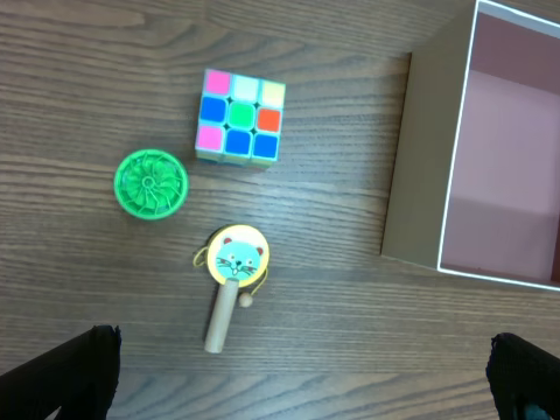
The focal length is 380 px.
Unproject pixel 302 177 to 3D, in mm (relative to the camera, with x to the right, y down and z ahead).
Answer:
(20, -27, 323)

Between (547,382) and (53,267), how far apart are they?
1.031 ft

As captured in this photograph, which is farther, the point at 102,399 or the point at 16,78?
the point at 16,78

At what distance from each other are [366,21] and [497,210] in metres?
0.216

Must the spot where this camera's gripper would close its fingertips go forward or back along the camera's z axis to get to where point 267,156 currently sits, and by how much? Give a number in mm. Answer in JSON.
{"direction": "forward", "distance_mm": 167}

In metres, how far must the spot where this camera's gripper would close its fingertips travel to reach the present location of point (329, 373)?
0.258

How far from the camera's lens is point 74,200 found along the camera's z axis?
0.969ft

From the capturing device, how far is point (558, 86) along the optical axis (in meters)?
0.345

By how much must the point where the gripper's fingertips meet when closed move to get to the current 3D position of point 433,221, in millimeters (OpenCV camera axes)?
(99, -26, 157)

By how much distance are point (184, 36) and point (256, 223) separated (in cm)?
16.1

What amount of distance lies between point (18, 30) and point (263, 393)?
1.107 feet

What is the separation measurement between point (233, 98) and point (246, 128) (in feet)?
0.072

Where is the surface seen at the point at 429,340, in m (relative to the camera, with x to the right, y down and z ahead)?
(0.139, 0.121, 0.342)

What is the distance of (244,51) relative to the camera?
317 millimetres

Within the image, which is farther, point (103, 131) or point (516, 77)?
point (516, 77)

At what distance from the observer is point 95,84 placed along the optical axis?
29.8 cm

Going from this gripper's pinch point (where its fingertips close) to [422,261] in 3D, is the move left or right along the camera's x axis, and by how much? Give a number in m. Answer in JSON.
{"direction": "right", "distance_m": 0.095}

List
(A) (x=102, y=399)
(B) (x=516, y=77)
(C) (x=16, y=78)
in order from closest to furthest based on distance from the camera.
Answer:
1. (A) (x=102, y=399)
2. (C) (x=16, y=78)
3. (B) (x=516, y=77)

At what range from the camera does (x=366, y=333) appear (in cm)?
33.2

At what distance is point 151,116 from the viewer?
30.4cm

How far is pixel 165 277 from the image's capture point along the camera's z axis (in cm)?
30.5

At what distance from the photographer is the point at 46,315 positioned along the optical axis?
291 millimetres

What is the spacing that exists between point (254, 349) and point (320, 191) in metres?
0.143

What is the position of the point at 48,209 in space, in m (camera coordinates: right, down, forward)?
(-0.172, 0.000, 0.292)

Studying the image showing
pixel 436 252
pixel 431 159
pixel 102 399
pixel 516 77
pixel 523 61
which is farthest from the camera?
pixel 516 77

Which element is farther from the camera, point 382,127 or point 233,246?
point 382,127

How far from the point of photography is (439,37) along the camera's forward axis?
0.291 m
